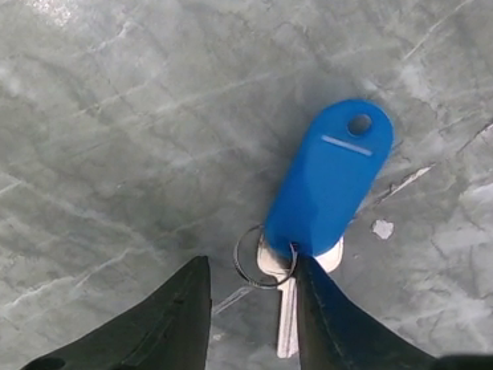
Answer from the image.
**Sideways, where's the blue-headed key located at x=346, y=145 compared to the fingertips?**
2.4 cm to the right.

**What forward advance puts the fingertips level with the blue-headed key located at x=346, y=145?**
1.2 cm.

